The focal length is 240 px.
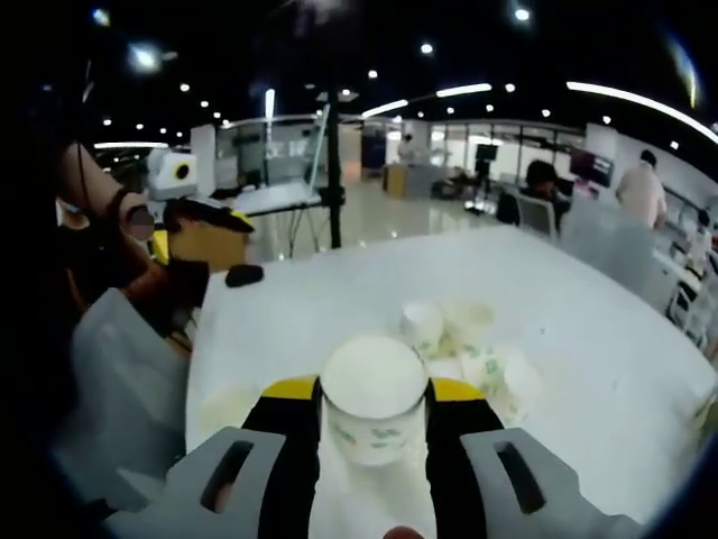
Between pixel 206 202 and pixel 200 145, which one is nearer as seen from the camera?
pixel 206 202

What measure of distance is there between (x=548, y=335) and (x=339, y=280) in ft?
1.480

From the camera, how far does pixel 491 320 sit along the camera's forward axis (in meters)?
0.272

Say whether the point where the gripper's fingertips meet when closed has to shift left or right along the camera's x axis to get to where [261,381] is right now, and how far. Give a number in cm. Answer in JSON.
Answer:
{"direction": "left", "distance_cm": 15.9}

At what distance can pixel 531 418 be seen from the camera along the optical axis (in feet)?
0.698

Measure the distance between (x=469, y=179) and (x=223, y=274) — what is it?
5600 mm

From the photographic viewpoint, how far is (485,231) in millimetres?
877

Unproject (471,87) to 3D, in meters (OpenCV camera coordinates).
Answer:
(1.799, -3.338, 3.012)

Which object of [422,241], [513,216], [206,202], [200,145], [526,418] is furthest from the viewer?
[200,145]

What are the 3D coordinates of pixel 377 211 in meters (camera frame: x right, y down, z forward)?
(0.114, -1.130, 4.277)

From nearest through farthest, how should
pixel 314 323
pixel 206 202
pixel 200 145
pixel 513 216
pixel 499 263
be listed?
1. pixel 206 202
2. pixel 314 323
3. pixel 499 263
4. pixel 513 216
5. pixel 200 145

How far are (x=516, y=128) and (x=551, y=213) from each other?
4.719 m

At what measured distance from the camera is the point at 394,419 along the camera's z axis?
8.9 centimetres

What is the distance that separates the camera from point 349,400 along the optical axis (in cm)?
9.3

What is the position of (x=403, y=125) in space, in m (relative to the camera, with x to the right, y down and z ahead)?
(0.818, -3.787, 5.221)

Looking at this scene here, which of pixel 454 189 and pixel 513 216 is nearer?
pixel 513 216

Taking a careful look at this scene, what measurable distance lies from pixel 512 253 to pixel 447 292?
0.388 metres

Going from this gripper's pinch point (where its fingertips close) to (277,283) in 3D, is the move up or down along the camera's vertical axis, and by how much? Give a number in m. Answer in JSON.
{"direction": "up", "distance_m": 0.032}

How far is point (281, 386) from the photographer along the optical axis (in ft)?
0.297

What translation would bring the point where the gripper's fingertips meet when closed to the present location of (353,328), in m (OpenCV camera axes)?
(-0.040, 0.035, 0.255)

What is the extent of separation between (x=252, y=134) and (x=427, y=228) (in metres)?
5.018

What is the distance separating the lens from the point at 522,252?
2.329 feet

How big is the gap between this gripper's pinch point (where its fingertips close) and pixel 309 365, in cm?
21.9

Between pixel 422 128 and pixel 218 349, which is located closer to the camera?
pixel 218 349

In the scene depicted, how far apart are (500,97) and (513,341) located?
5.750m

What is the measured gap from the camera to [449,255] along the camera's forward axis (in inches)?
25.77

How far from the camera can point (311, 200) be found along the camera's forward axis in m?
0.564
